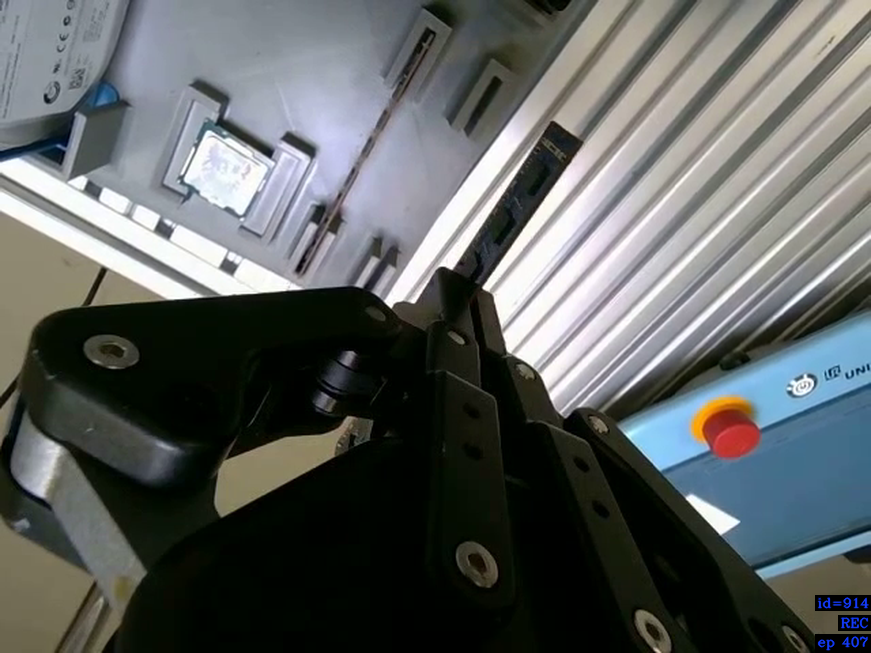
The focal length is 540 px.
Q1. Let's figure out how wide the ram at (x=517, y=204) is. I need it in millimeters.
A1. 10 mm

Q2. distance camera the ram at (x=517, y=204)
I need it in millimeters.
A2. 143 mm

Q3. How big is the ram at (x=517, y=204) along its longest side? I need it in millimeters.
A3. 46 mm

